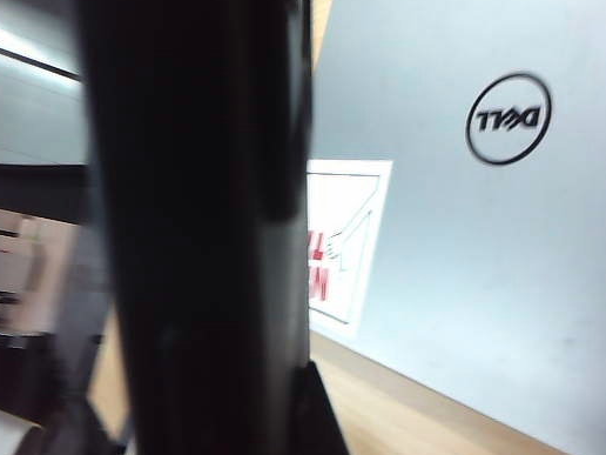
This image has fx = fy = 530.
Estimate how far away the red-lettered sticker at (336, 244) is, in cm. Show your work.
True size ≈ 8.5 cm
Endpoints: (323, 315), (352, 160)
Size in the image = √((352 - 323)² + (315 - 160)²) = 158 px
Depth = focal length · true size / size in the image = 530 · 8.5 / 158 = 28.5 cm
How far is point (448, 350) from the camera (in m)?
0.214
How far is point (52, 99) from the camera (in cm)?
392.0
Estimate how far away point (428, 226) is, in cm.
23.9
